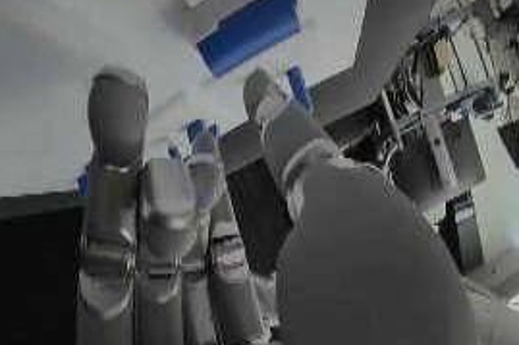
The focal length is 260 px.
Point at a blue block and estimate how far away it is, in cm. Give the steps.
Location: (249, 45)
Edges: (203, 57), (296, 5)
Apparent span = √((296 - 203)² + (57 - 5)²) = 107 px
Actual span ≈ 6.0 cm
Depth = focal length · actual span / apparent span = 260 · 6.0 / 107 = 14.6 cm
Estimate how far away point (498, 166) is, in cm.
255.6
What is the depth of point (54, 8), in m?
0.087
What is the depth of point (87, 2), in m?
0.097
